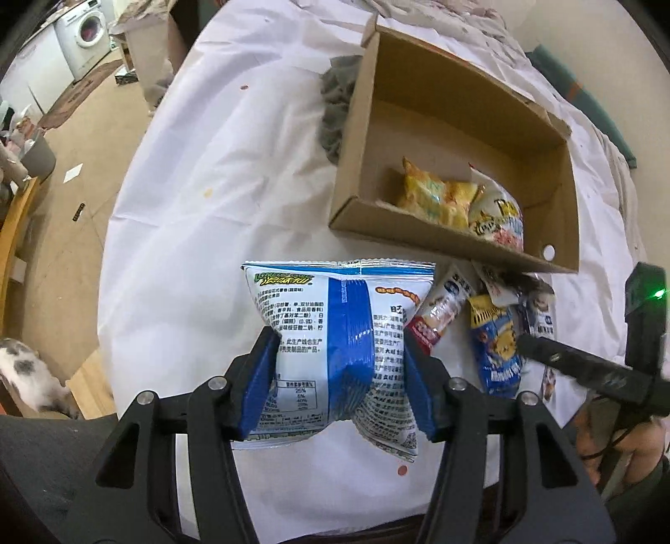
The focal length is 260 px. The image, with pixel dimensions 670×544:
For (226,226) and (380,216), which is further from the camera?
(226,226)

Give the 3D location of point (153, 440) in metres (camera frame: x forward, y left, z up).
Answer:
(0.047, 0.052, -0.049)

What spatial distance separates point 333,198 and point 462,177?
0.17 meters

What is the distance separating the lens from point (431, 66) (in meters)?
0.19

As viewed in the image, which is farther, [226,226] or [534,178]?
[534,178]

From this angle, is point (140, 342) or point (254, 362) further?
point (140, 342)

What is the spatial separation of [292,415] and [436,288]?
0.599 ft

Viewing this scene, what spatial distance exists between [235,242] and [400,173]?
0.599 ft

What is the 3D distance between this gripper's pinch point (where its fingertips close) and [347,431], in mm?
114

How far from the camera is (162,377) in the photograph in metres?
0.17

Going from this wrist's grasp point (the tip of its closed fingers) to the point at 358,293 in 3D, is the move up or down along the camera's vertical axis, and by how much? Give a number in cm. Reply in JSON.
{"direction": "up", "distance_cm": 2.4}

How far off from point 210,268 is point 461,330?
244 mm

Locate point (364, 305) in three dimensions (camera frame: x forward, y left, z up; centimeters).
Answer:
(11.0, -1.2, -1.6)

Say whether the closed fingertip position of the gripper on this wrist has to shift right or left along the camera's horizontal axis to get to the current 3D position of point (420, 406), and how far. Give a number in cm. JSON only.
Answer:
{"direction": "right", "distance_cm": 2.8}

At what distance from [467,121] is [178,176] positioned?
13.75 inches

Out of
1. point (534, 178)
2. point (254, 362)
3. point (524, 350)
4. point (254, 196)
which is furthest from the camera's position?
point (534, 178)

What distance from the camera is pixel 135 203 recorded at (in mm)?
205

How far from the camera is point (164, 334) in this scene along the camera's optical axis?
18.0 centimetres

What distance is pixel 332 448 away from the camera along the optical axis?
176mm

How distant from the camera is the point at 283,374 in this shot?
3.75 inches

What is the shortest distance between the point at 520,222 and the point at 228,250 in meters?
0.32

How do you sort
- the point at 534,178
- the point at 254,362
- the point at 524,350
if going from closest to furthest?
1. the point at 254,362
2. the point at 524,350
3. the point at 534,178

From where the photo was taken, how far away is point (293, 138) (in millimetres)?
264

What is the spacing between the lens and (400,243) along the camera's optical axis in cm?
24.7

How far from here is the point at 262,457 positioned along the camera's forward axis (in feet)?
0.54

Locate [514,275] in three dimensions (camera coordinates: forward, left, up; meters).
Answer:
(0.260, -0.218, -0.009)

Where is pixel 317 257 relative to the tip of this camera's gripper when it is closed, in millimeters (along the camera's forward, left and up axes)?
(96, 16, 44)
